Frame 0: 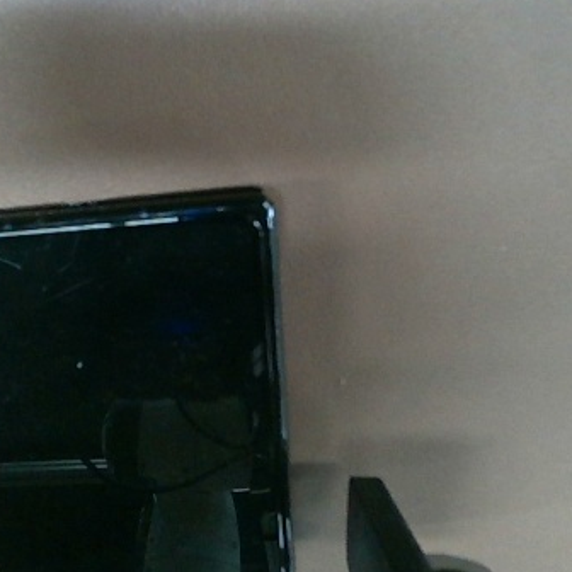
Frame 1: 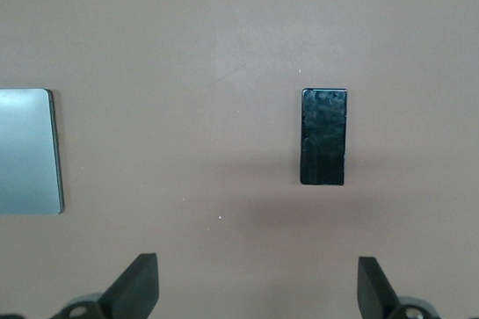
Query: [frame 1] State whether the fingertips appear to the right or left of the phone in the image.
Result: left
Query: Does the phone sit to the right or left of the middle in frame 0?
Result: left
